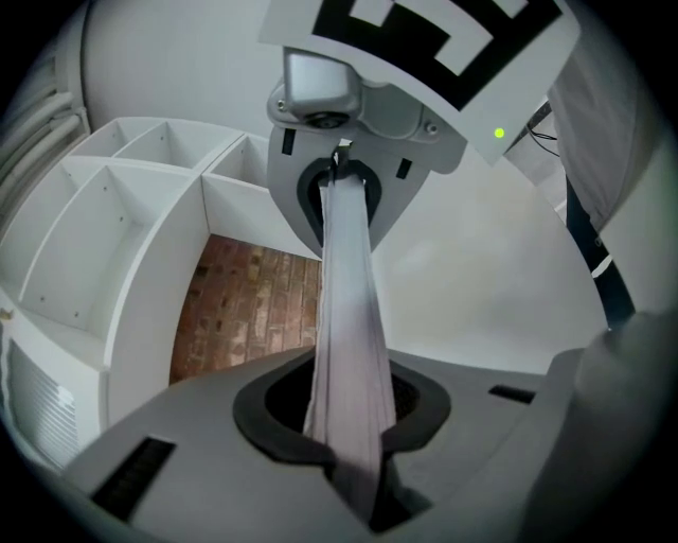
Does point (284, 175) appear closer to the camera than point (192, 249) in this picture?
yes

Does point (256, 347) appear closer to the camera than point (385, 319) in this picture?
no

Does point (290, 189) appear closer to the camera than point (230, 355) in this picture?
yes

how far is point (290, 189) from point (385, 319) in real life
It's about 358 millimeters.

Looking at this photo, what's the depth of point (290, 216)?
111 millimeters from the camera.

